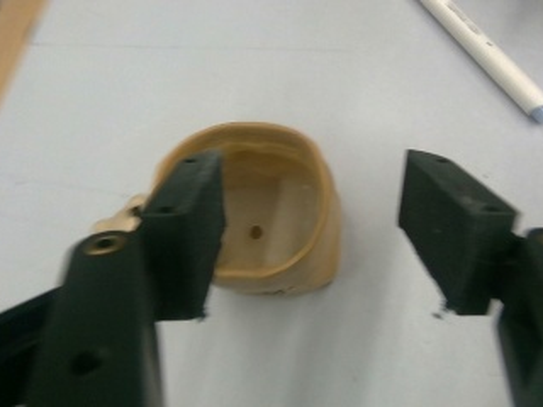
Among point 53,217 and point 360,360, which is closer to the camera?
point 360,360

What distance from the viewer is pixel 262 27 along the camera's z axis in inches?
10.54

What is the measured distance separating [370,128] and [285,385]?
0.15 metres

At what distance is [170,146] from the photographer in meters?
0.26

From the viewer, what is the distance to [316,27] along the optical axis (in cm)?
25.4

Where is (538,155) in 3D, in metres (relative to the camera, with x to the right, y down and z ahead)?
(0.143, -0.026, 0.187)

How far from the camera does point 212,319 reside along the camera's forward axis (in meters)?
0.21

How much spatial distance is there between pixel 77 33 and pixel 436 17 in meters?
0.29

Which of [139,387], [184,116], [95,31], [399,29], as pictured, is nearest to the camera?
[139,387]

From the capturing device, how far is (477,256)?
7.7 cm

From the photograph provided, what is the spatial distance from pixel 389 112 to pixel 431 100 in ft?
0.08

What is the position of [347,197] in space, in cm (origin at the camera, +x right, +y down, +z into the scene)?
(4.4, -0.3, 21.2)

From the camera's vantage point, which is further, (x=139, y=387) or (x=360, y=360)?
(x=360, y=360)

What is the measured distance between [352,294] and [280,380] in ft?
0.19

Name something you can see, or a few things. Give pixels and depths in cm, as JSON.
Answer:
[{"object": "cup", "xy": [274, 211], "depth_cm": 20.7}]

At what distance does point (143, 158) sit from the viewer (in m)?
0.26

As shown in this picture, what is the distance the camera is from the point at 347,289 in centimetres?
19.7

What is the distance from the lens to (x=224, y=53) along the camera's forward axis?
0.27m
